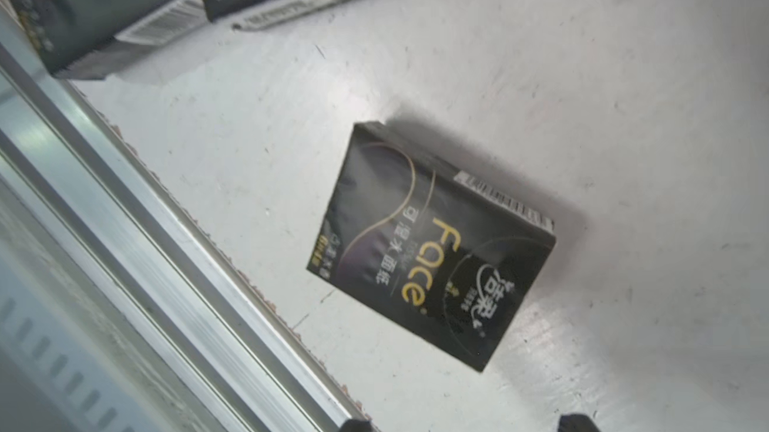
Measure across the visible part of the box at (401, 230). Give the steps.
True size ≈ 5.7 cm
Endpoints: (333, 191), (522, 299)
Apparent size = √((522 - 333)² + (299 - 191)²) = 218 px
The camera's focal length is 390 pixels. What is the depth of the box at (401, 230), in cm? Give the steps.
Distance from the camera = focal length × true size / apparent size = 390 × 5.7 / 218 = 10.2 cm
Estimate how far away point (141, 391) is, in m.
0.173
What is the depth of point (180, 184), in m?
0.146
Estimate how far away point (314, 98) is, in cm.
12.3
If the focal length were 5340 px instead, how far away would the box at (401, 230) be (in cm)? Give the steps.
Distance from the camera = focal length × true size / apparent size = 5340 × 5.7 / 218 = 139.6 cm
